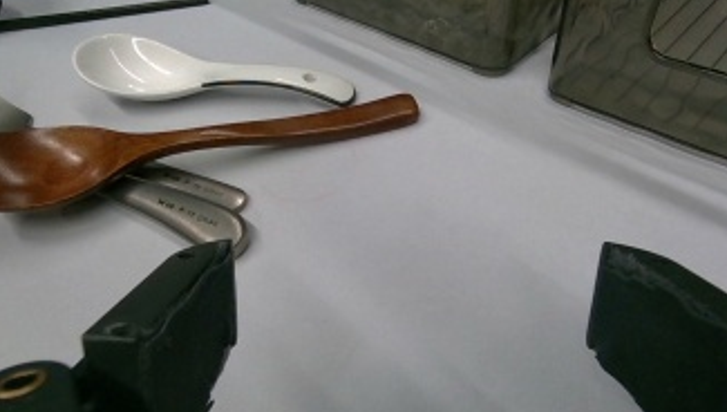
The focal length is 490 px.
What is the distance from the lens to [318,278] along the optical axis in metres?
0.157

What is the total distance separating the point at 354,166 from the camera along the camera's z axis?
0.632ft

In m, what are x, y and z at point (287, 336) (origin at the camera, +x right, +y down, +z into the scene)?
(-0.023, 0.039, 0.144)

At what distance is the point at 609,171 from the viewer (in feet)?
0.577

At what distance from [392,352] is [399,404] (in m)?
0.015

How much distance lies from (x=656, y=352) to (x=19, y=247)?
20.6 centimetres

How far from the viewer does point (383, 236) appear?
167 millimetres

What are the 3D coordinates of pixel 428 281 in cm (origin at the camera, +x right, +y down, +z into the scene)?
(2.1, 2.4, 15.3)

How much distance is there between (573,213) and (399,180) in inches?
2.46

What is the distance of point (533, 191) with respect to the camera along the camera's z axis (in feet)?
0.569

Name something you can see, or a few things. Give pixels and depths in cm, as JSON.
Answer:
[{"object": "wooden spoon", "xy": [117, 151], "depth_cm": 18.5}]

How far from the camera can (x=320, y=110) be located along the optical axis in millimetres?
219

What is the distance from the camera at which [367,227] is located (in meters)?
0.170

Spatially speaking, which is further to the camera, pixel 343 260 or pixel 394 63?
pixel 394 63

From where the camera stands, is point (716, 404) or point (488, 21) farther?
point (488, 21)

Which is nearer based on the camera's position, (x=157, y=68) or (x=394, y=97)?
(x=394, y=97)

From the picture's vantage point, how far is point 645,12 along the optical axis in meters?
0.164
